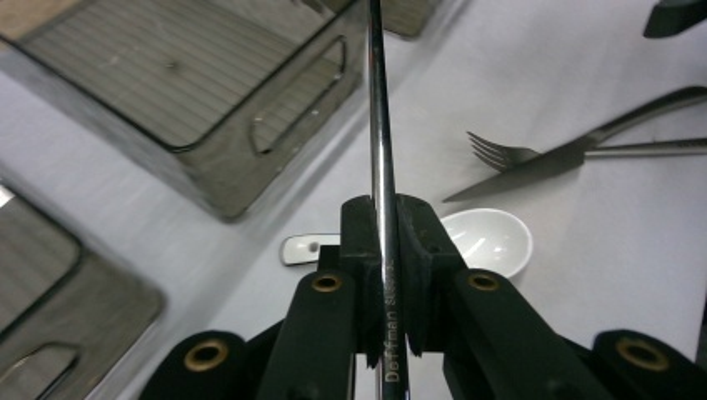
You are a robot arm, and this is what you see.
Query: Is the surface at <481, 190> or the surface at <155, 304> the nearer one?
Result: The surface at <155, 304>, it seems.
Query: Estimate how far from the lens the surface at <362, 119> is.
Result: Roughly 10.1 in.
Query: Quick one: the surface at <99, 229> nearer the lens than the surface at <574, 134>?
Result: Yep.
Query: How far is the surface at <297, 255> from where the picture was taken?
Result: The camera is 8.1 in from the surface at <297, 255>.
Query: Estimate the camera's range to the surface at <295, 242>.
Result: It's 8.2 in away.
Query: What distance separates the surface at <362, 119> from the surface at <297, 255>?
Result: It comes to 4.3 in.
